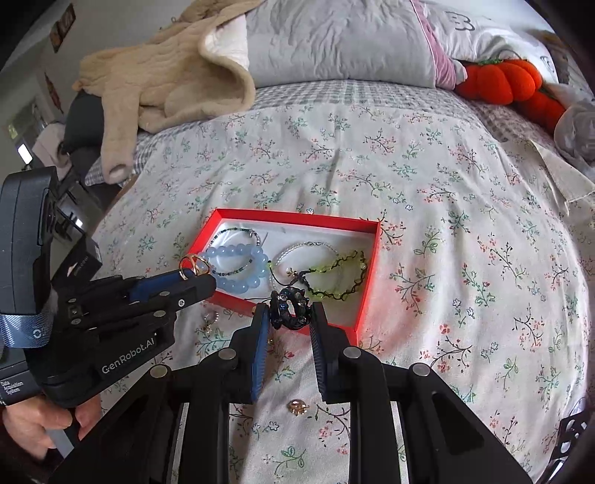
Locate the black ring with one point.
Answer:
[289,308]

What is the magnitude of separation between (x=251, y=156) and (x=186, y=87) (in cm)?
58.2

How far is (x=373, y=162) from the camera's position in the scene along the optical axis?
0.330 metres

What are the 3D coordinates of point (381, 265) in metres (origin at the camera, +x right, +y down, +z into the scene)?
(0.093, 0.014, 0.220)

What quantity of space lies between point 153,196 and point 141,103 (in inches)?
26.89

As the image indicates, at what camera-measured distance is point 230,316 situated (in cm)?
23.1

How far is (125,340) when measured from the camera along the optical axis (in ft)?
0.269

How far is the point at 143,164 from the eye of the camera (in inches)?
24.42

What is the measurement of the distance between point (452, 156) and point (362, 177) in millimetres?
182

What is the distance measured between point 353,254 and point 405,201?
0.433 ft

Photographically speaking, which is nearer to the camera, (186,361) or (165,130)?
(186,361)

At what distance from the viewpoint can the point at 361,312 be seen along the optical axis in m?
0.140

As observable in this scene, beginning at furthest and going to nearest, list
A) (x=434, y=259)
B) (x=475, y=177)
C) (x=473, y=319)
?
1. (x=475, y=177)
2. (x=434, y=259)
3. (x=473, y=319)

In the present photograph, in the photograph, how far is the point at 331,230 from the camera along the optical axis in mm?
202

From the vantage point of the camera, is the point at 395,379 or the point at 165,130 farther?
the point at 165,130

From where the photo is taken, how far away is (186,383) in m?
0.062

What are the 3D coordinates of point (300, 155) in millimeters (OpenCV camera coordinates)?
(17, -173, 385)

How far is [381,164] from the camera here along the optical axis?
32.3 cm
